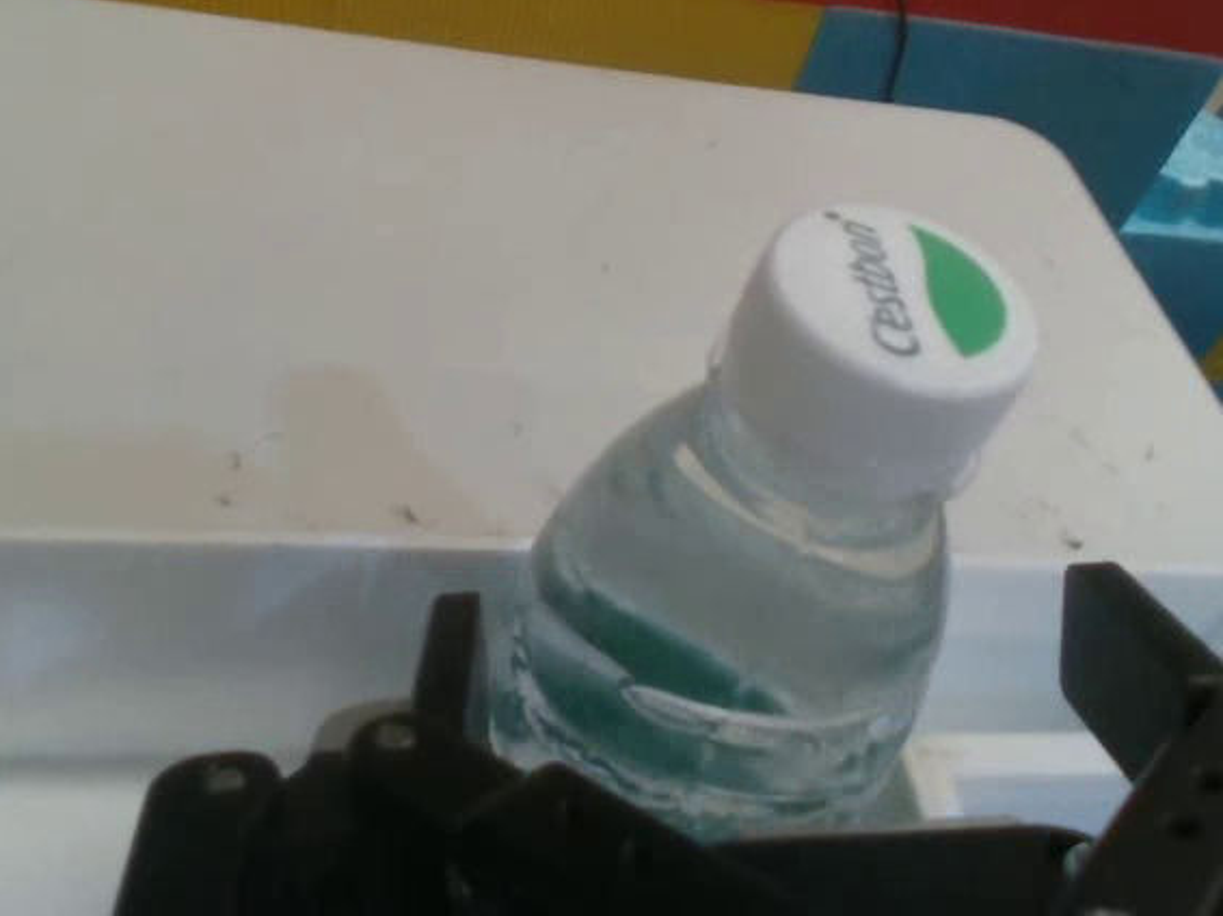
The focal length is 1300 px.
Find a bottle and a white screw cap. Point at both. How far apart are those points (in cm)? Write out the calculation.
Bottle: pixel (720, 618), depth ≈ 16.2 cm
White screw cap: pixel (880, 348), depth ≈ 13.5 cm
Difference across the image ≈ 3.5 cm
Depth difference = 16.2 - 13.5 = 2.7 cm
Straight-line distance = sqrt(difference across the image^2 + depth difference^2) = sqrt(3.5^2 + 2.7^2) = 4.4 cm
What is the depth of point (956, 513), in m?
0.393
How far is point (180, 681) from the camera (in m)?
0.260
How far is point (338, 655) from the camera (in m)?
0.262
